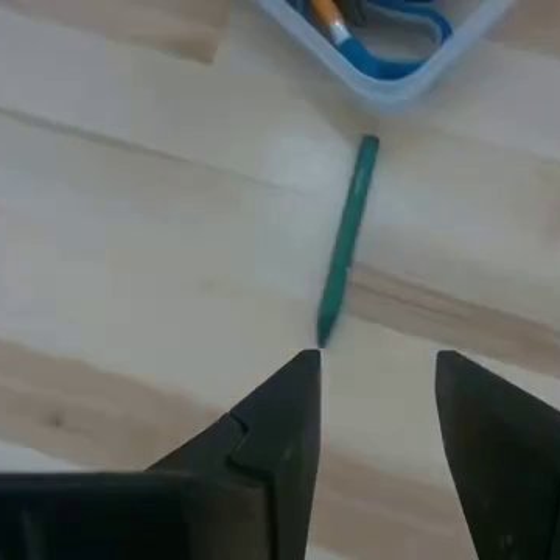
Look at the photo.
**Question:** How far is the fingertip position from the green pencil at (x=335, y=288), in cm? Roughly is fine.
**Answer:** 10 centimetres

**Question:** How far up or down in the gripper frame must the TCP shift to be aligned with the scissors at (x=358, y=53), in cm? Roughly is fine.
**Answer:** 7 centimetres up

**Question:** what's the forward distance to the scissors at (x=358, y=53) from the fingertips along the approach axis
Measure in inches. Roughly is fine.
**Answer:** 5 inches

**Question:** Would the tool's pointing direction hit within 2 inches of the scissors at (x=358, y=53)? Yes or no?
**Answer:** no

